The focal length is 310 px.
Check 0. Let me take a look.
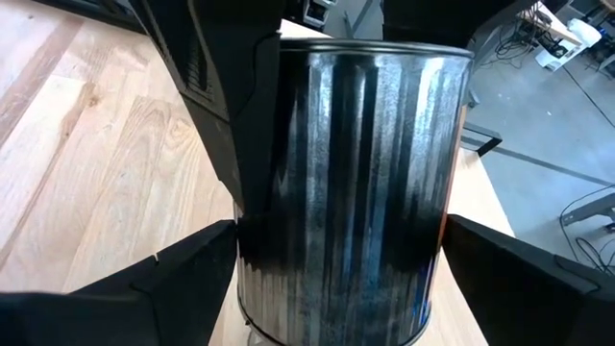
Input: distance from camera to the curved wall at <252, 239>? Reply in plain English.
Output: Measured from the camera, the curved wall at <252, 239> is 9.5 cm away.
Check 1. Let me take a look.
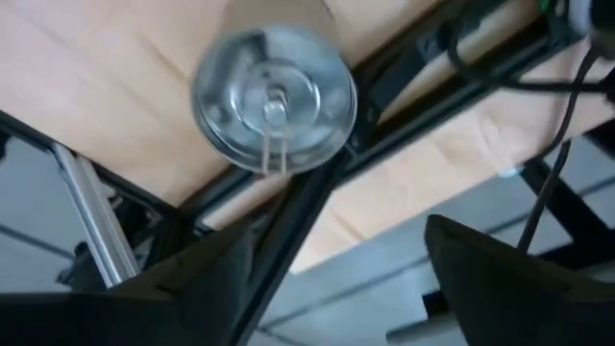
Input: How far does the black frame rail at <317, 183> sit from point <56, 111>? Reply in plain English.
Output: Point <56, 111> and the black frame rail at <317, 183> are 21.5 cm apart.
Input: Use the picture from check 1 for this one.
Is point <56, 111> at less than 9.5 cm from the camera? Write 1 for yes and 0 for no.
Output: 0
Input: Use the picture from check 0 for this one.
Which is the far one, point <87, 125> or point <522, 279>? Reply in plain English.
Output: In terms of distance to the camera, between point <87, 125> and point <522, 279> the larger belongs to point <87, 125>.
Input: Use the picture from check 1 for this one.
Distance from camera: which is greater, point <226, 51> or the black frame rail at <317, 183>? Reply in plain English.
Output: Checking point <226, 51> against the black frame rail at <317, 183>, the farther from the camera turns out to be the black frame rail at <317, 183>.
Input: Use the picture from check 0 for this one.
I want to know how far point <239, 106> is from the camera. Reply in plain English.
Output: The estimated depth of point <239, 106> from the camera is 6.3 cm.
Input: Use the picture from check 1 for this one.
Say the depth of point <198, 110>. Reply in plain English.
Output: The depth of point <198, 110> is 14.1 cm.
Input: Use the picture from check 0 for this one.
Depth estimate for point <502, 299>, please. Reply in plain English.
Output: The distance between the camera and point <502, 299> comes out to 7.7 cm.
